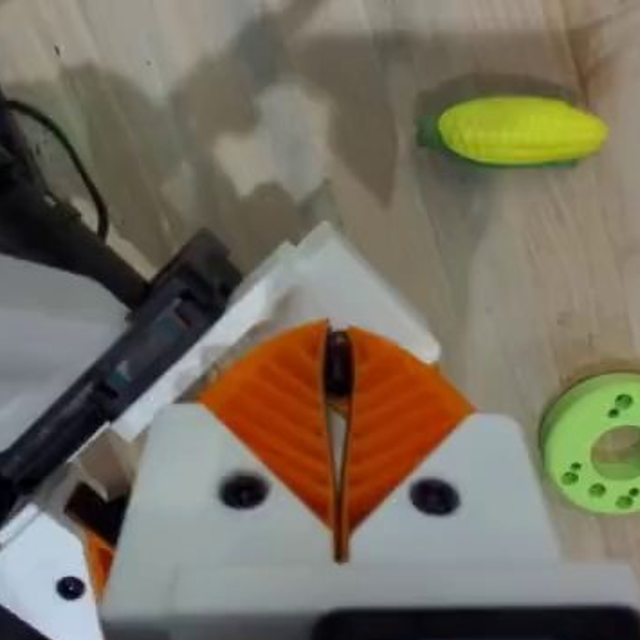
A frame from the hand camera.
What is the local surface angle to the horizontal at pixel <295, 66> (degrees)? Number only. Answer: 0
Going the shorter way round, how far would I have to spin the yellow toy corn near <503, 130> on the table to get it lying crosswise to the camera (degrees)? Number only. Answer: 1
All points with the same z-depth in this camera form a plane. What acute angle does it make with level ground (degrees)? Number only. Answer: 19
